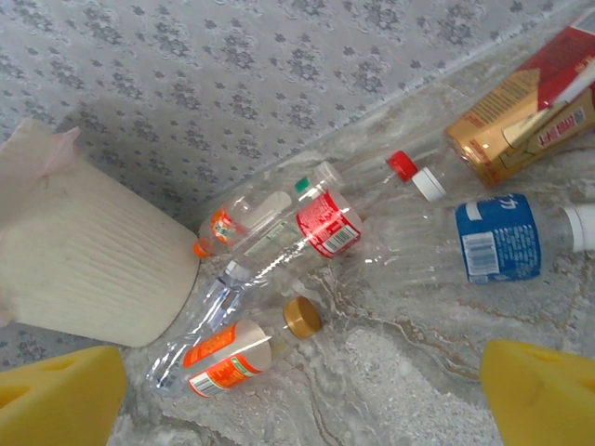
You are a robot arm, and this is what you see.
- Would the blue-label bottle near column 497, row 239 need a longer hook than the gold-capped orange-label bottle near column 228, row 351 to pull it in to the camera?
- No.
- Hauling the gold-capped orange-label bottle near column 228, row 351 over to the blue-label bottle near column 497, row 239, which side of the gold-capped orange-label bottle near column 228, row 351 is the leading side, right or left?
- Right.
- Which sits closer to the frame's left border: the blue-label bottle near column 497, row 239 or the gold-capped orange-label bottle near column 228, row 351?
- The gold-capped orange-label bottle.
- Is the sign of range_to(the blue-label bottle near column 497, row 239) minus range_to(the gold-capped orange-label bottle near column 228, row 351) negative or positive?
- Negative.
